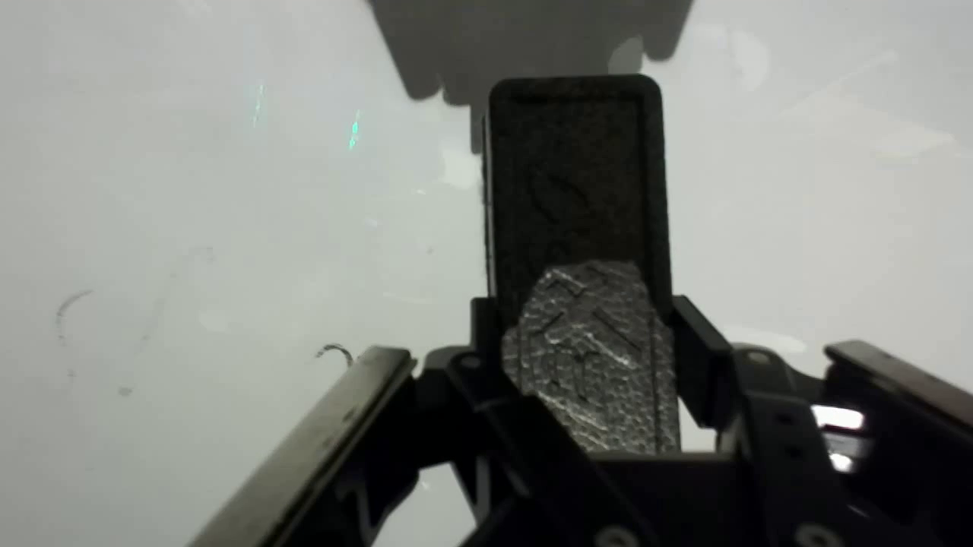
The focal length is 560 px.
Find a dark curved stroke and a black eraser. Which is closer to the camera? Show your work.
Dark curved stroke: pixel (335, 347), depth ≈ 23.0 cm
Black eraser: pixel (578, 174), depth ≈ 15.3 cm
Comparison: 15.3 < 23.0
Closer to the camera: black eraser
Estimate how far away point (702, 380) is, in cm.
13.6
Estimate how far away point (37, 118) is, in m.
0.219
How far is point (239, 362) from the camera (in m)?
0.224
